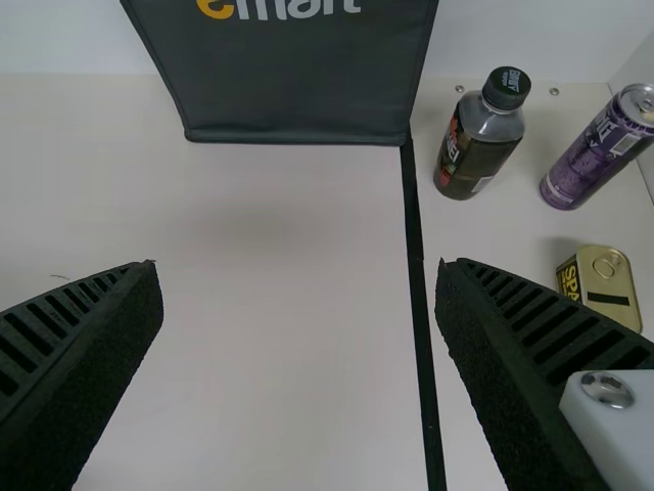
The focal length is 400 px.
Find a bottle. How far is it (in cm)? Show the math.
Pixel: (477, 138)
Edge pixels: (450, 120), (516, 147)
Size in the image = √((516 - 450)² + (147 - 120)²) = 71 px
Physical size ≈ 7.3 cm
Distance = focal length × physical size / size in the image = 400 × 7.3 / 71 = 41.1 cm
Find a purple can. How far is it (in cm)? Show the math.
Pixel: (600, 148)
Edge pixels: (585, 129), (624, 168)
Size in the image = √((624 - 585)² + (168 - 129)²) = 55 px
Physical size ≈ 5.7 cm
Distance = focal length × physical size / size in the image = 400 × 5.7 / 55 = 41.5 cm
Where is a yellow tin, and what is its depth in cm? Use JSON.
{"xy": [602, 283], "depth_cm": 41.5}
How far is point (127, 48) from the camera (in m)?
0.554
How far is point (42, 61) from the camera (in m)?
0.572
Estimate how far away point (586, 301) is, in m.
0.410
